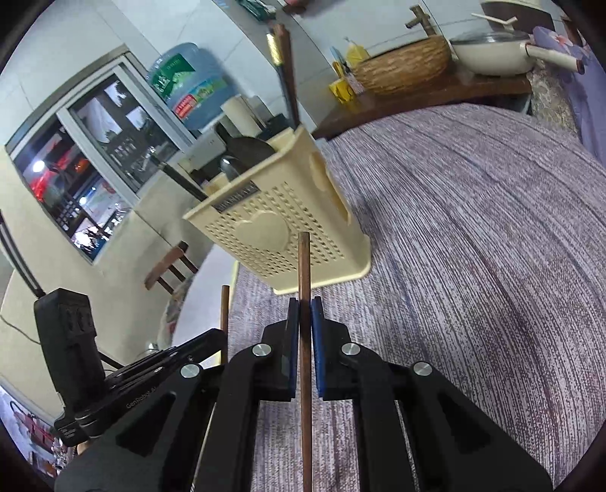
Q1. How far away from the viewer does the spot at 181,398 sit?
Options: 2.1 inches | 1.1 inches | 0.5 inches
A1. 2.1 inches

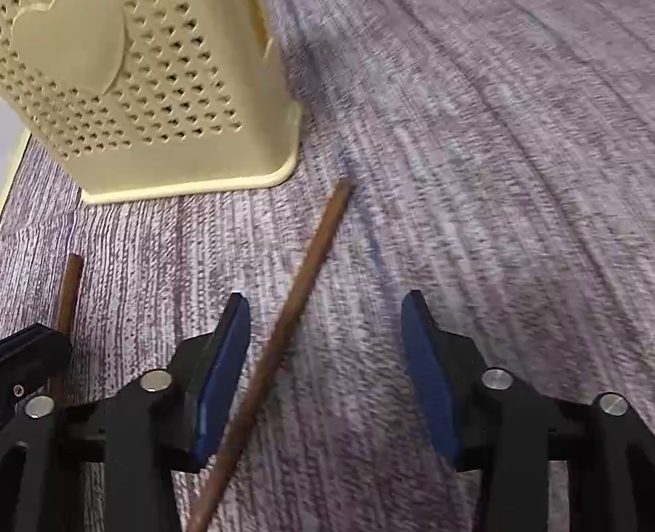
Q2. How far away from the viewer does the spot at 160,256 sit?
Options: 7.1 inches | 12.8 inches | 23.0 inches | 4.0 inches
A2. 7.1 inches

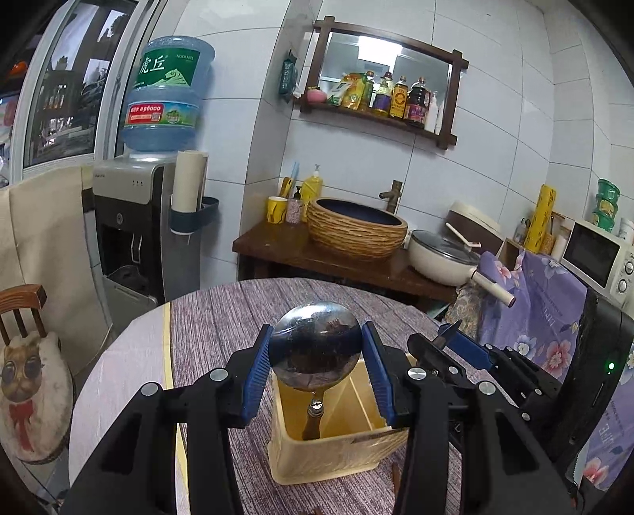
Q3. How far away from the viewer does the spot at 439,113 sit?
Options: 22.5 inches | 33.8 inches | 15.0 inches | 50.8 inches
A3. 33.8 inches

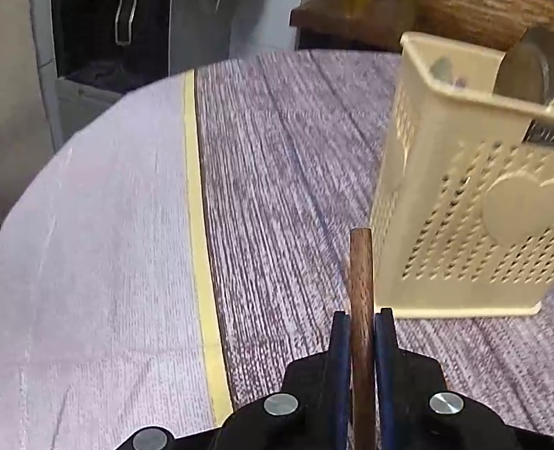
Q4. How far away from the viewer does the spot at 64,228 sit?
Options: 11.5 inches | 3.9 inches | 6.7 inches | 2.3 inches
A4. 11.5 inches

